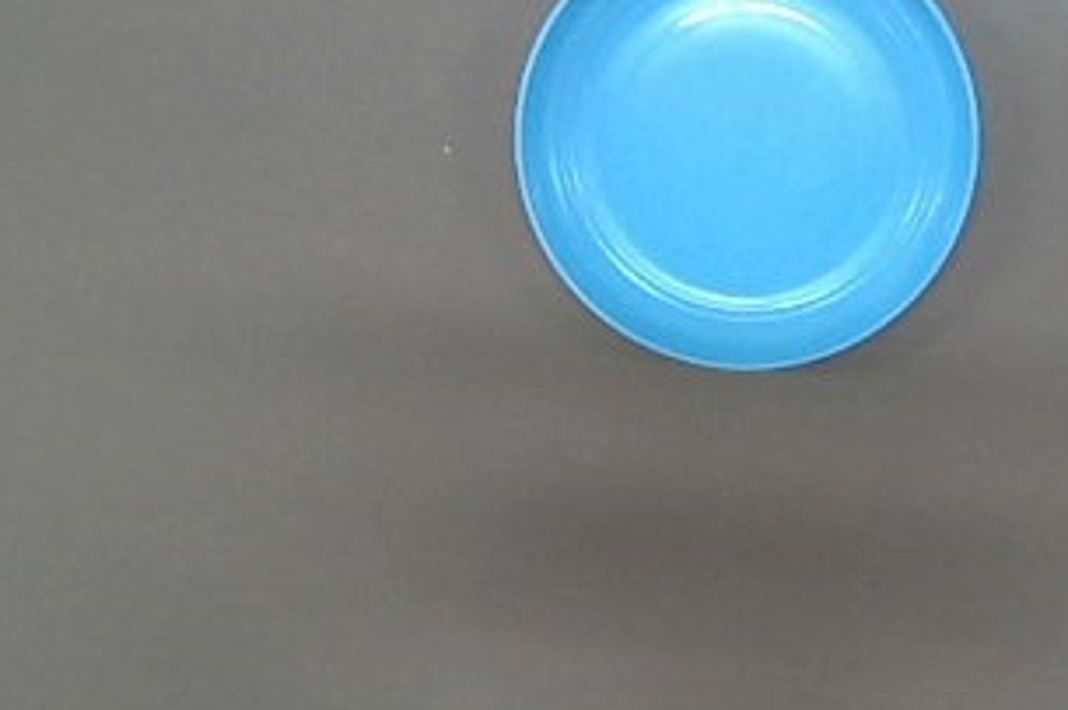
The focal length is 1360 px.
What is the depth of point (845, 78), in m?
0.59
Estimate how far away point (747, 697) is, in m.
0.66
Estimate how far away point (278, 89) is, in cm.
60.7
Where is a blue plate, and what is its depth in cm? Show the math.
Location: (747, 138)
Edge pixels: (516, 139), (978, 139)
Apparent size = 978 − 516 = 462 px
Actual size ≈ 19.8 cm
Distance = focal length × actual size / apparent size = 1360 × 19.8 / 462 = 58.3 cm
